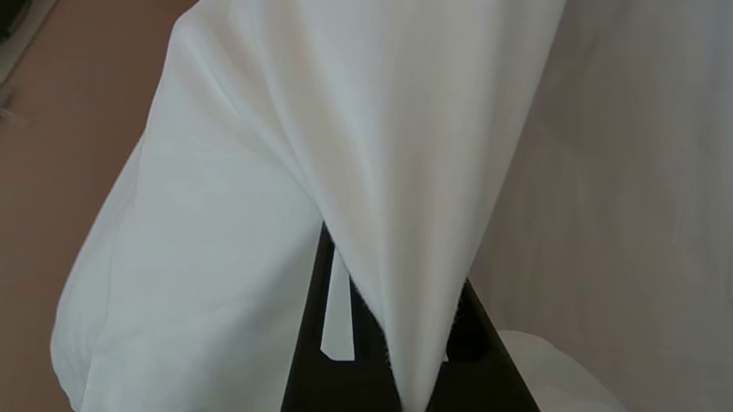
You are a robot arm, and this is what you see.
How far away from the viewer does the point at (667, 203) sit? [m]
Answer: 0.277 metres
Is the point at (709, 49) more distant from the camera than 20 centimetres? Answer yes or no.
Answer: yes
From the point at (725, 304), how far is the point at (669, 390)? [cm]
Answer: 4.9 centimetres
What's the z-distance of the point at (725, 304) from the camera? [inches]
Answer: 9.7 inches
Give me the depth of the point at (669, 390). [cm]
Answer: 25.5 centimetres
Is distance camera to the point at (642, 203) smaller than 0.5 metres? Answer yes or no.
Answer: yes
